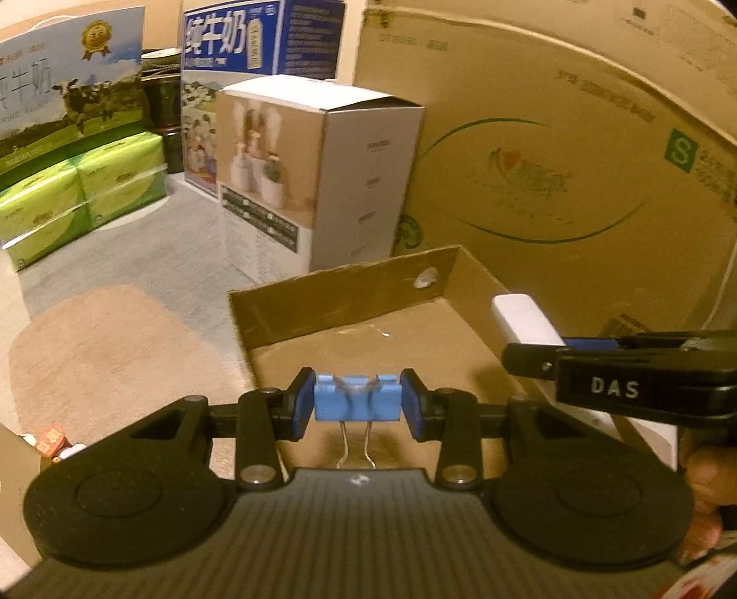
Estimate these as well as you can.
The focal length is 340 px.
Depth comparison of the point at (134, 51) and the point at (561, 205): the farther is the point at (134, 51).
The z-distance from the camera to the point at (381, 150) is 10.2 inches.
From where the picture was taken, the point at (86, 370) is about 8.4 inches away.
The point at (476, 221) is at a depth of 12.0 inches.
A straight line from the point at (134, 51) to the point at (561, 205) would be 21.6 inches long.
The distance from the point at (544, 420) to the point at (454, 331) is 9.4 inches.
